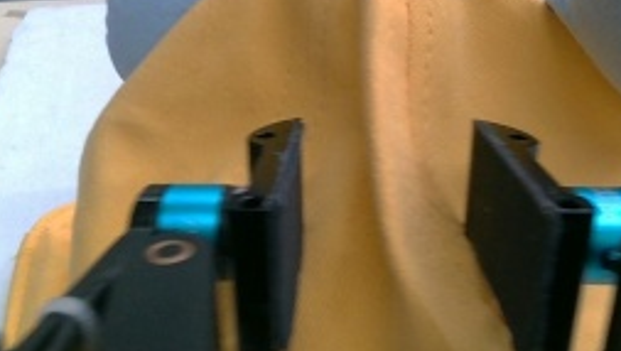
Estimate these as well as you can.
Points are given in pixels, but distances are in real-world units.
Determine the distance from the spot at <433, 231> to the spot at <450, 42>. 5.6 cm.
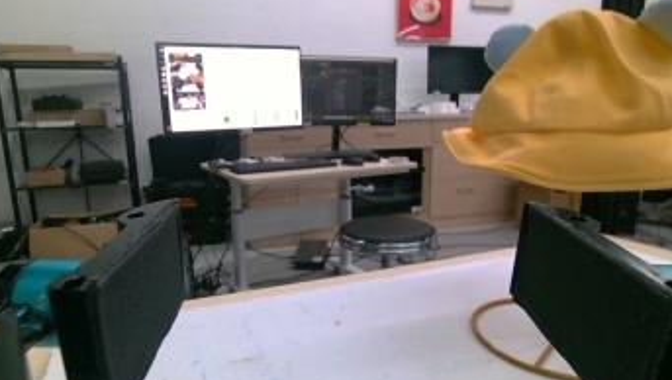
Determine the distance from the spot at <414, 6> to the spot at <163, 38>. 192.8 cm.
